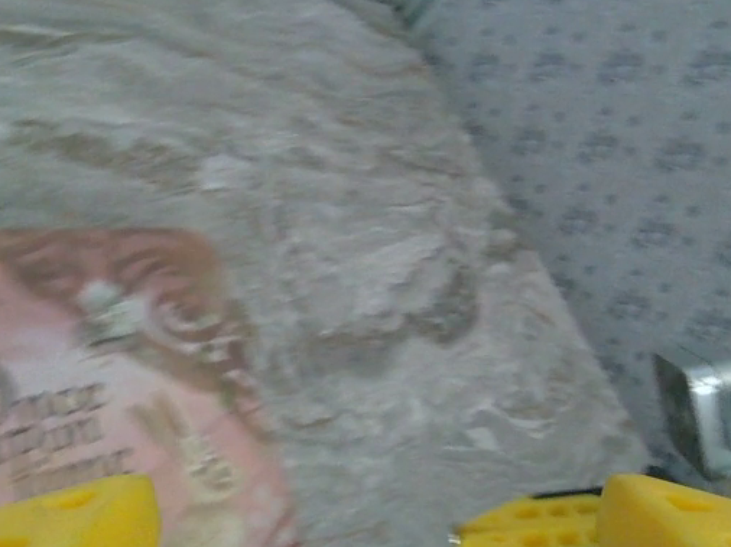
Question: How far back from the lens is the point at (36, 361)?
Answer: 0.214 meters

Question: Tell me the distance from the camera to the point at (418, 143).
Answer: 0.610 meters

Question: How much extra depth does the point at (562, 74) have over the point at (90, 110)?
Answer: 0.275 meters

Question: How far off is the point at (62, 349) from whoever took this picture?
Answer: 0.222 meters

